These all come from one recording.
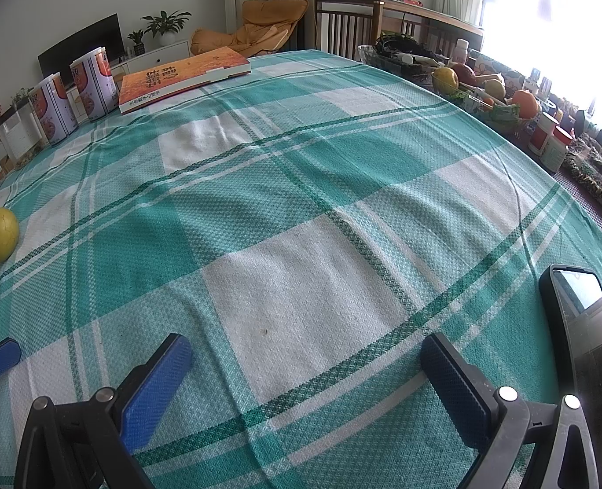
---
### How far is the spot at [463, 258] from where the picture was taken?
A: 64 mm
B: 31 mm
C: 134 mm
C

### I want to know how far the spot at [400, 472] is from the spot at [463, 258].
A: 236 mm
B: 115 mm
B

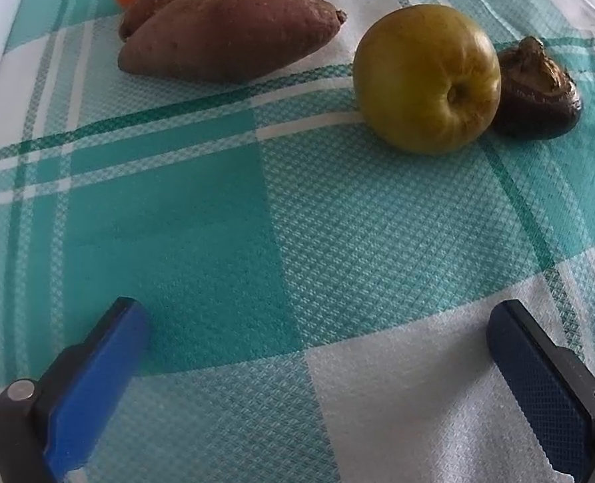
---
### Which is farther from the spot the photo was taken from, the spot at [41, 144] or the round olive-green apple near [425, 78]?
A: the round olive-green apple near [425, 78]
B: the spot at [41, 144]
B

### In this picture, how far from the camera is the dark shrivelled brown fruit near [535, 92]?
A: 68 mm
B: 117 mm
B

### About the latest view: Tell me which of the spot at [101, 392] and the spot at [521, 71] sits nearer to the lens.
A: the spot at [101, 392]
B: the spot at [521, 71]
A

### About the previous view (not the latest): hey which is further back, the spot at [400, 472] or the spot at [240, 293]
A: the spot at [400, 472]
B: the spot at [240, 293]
B

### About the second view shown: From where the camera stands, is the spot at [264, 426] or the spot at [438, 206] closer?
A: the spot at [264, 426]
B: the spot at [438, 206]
A

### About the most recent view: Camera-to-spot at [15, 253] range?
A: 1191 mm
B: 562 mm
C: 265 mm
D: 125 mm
D

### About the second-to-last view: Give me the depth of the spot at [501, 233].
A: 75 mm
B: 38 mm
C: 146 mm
C

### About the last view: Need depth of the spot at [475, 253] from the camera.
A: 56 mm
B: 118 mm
B

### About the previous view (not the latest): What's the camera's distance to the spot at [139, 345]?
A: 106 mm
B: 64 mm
A

